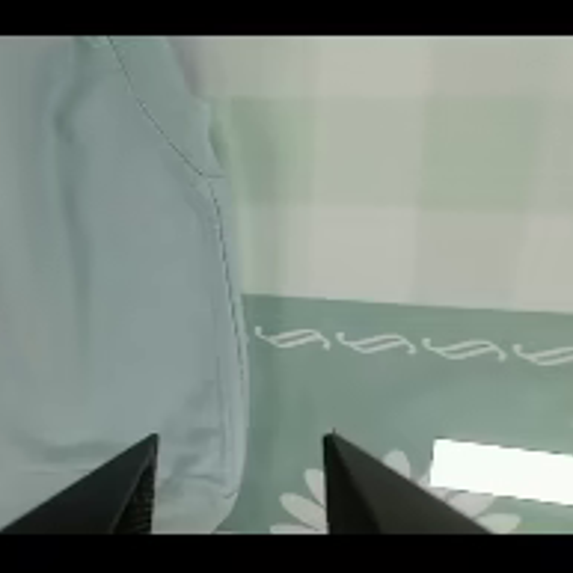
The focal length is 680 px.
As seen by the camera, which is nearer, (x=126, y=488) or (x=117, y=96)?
(x=126, y=488)

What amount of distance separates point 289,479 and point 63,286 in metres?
0.140

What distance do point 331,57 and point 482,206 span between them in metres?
0.079

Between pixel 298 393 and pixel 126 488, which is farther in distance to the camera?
pixel 298 393

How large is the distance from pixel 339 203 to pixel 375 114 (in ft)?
0.117

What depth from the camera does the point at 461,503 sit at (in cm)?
31.3

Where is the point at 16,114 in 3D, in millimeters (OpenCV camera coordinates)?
(-110, -70, 275)

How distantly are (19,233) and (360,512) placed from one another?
208 mm

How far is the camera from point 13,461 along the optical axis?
34.4cm

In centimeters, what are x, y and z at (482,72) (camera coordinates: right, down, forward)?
(6.8, -7.4, 24.9)

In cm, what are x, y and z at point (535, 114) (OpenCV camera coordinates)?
(8.7, -6.0, 25.2)

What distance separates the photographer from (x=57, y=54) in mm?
264

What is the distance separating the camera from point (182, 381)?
0.313 meters

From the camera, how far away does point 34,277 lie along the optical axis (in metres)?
0.304

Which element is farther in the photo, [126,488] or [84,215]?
[84,215]

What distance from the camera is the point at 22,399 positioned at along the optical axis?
33.0 cm

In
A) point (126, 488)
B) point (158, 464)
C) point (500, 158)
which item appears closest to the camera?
point (126, 488)

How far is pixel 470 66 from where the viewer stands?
0.248 metres

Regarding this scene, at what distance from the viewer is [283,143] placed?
0.266 meters

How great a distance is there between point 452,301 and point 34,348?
7.59 inches

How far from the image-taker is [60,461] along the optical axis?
0.340m

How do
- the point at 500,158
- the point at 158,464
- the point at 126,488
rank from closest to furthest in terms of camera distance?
the point at 126,488 < the point at 500,158 < the point at 158,464

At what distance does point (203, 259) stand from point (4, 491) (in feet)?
0.589
